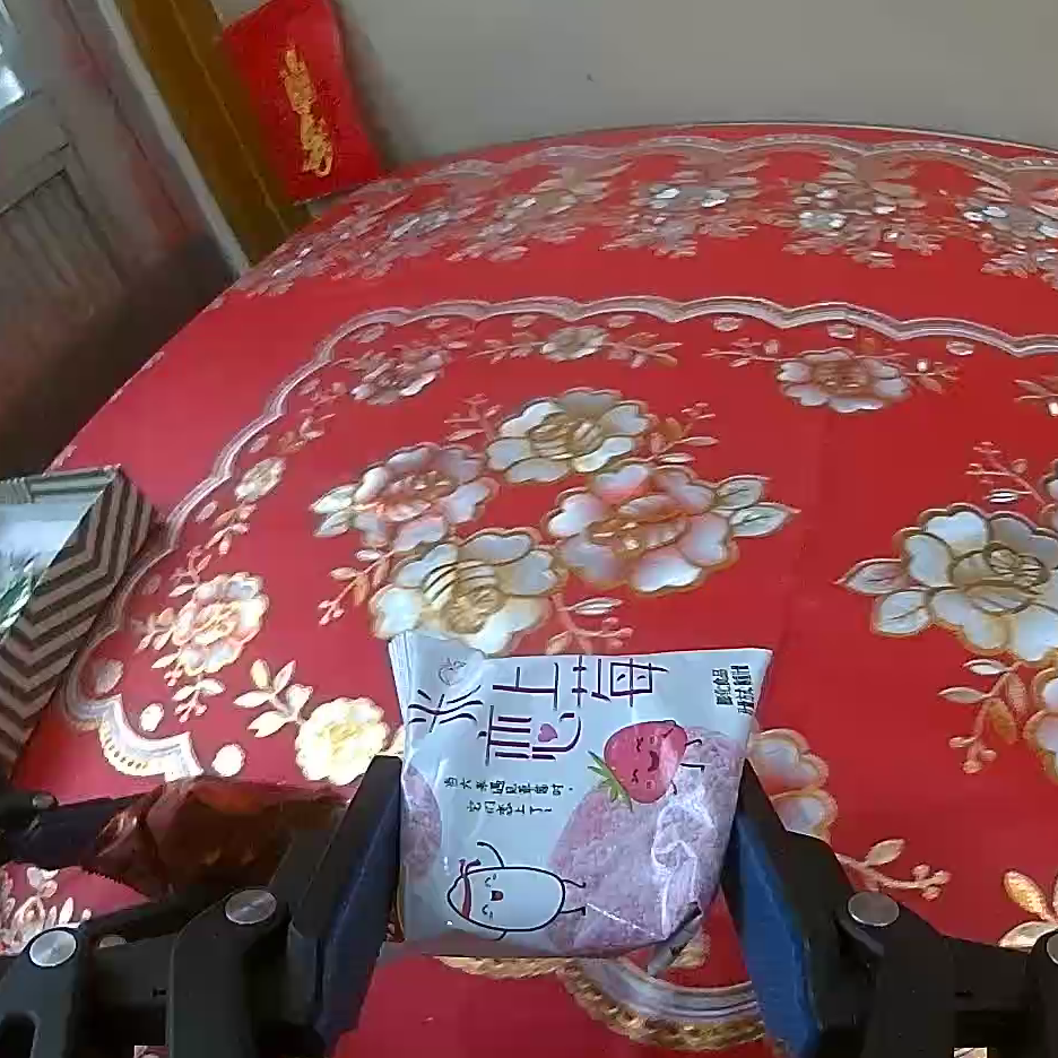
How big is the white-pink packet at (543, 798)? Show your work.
Real size ≈ 5.2 cm
Opposite edges: (403, 792), (734, 807)
Apparent size = √((734 − 403)² + (807 − 792)²) = 331 px
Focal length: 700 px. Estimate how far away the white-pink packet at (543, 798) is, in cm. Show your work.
Distance from the camera = focal length × real size / apparent size = 700 × 5.2 / 331 = 11.0 cm
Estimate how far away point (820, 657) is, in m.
0.174
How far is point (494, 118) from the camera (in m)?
0.539
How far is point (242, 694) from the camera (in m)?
0.220
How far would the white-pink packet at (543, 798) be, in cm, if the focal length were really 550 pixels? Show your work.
Distance from the camera = focal length × real size / apparent size = 550 × 5.2 / 331 = 8.6 cm
